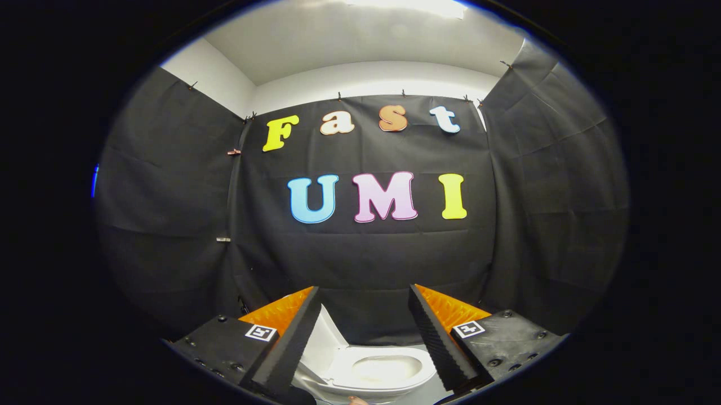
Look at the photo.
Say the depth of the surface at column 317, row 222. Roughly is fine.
about 111 cm

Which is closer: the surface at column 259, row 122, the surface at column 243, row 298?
the surface at column 243, row 298

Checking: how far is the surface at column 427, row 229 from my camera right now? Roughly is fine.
about 106 cm

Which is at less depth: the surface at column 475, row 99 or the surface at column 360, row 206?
the surface at column 360, row 206

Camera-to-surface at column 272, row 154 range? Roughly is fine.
about 126 cm

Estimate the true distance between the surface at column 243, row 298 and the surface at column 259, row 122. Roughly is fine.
about 178 cm

